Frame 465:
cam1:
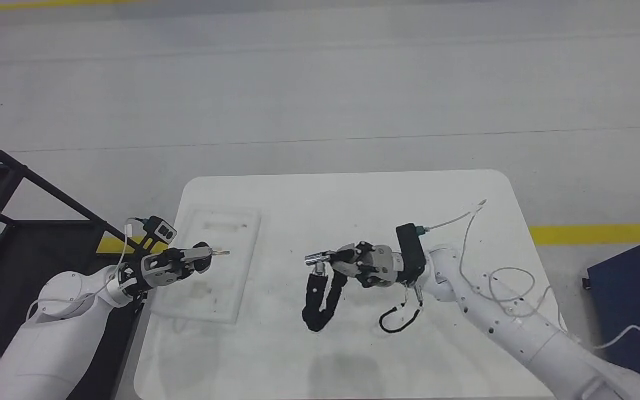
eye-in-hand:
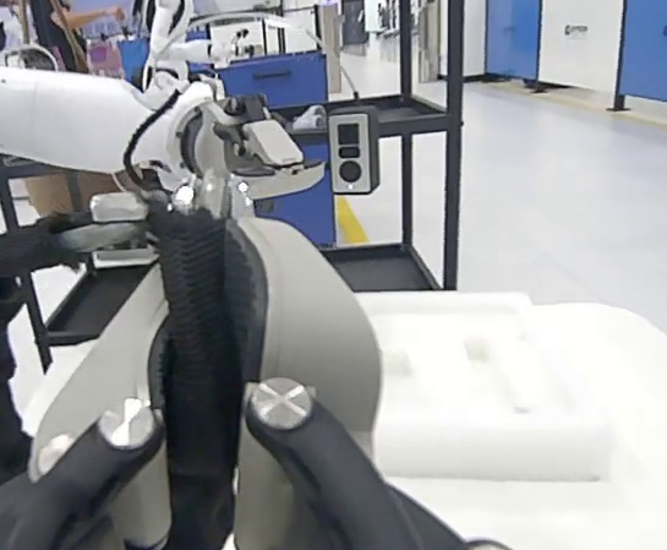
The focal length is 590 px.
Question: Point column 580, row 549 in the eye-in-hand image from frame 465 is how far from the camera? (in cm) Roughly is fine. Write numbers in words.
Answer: Thirty-seven centimetres

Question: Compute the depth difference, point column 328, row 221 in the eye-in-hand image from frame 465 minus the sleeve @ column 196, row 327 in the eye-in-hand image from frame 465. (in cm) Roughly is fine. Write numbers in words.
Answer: Two hundred one centimetres

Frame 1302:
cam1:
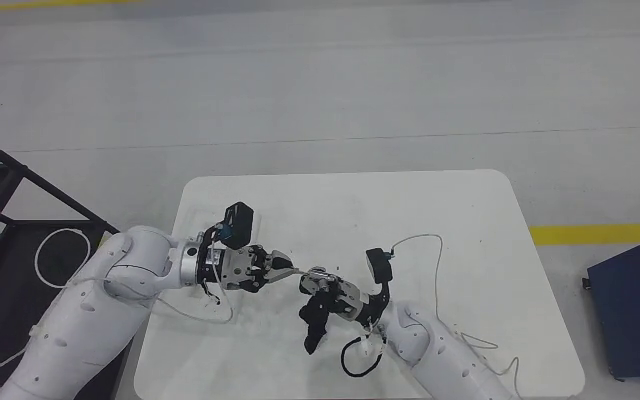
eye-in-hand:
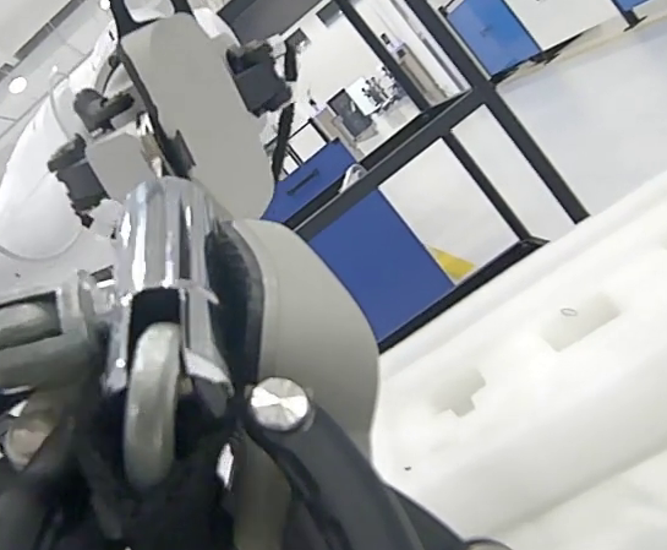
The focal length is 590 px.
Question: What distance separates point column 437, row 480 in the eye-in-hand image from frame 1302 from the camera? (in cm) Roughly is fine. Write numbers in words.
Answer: Thirty-four centimetres

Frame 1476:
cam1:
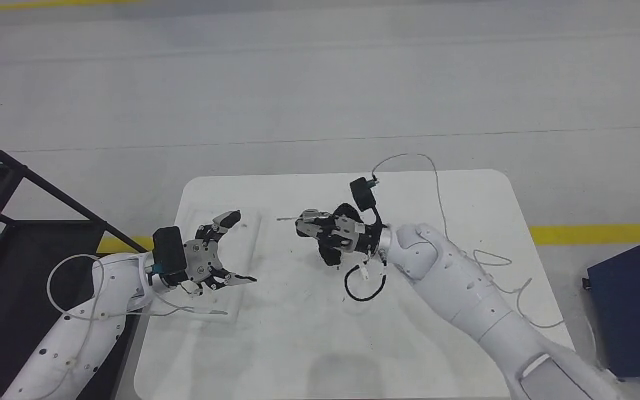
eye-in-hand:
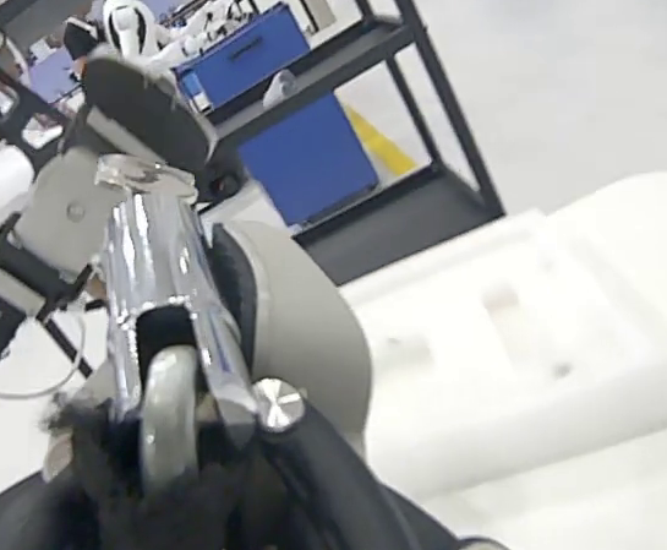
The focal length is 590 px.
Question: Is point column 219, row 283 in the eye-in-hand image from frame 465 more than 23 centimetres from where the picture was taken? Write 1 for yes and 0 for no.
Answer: 0

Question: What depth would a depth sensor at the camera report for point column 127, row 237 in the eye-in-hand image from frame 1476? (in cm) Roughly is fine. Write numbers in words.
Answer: Eleven centimetres

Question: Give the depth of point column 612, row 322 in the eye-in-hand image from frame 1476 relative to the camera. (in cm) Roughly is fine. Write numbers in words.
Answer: Thirty-seven centimetres

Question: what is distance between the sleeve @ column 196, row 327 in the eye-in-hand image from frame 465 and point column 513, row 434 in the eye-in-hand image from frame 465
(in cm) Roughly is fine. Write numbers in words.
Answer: Thirty-five centimetres

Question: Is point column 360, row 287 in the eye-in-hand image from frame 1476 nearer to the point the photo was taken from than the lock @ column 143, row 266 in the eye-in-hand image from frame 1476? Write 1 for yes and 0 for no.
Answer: 0

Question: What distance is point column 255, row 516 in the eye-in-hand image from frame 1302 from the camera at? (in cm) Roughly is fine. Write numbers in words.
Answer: Nine centimetres

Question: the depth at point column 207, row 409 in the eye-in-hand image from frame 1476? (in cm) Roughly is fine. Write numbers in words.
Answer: Eight centimetres

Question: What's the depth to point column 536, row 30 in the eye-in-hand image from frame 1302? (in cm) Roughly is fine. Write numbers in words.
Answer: Four hundred forty-nine centimetres

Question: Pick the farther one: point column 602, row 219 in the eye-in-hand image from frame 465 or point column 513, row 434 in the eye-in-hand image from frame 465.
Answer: Point column 602, row 219 in the eye-in-hand image from frame 465

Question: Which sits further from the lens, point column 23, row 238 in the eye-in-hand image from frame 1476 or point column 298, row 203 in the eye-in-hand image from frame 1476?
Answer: Point column 298, row 203 in the eye-in-hand image from frame 1476

